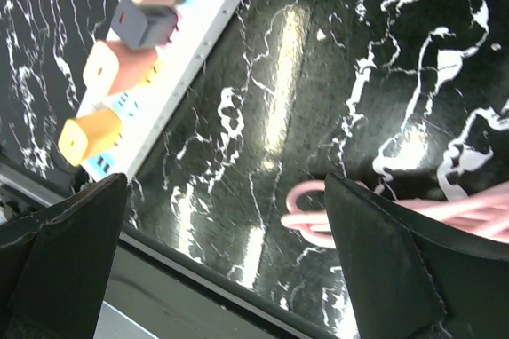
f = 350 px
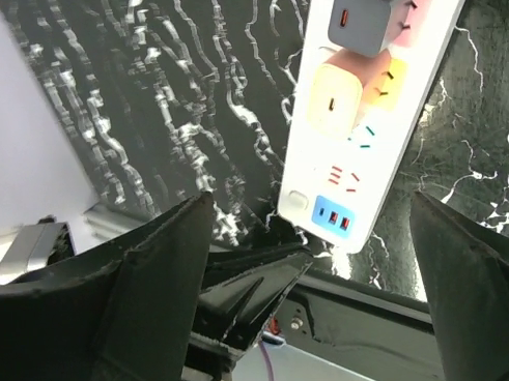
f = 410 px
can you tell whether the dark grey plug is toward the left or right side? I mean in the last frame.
Right.
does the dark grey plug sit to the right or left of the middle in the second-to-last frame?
Left.
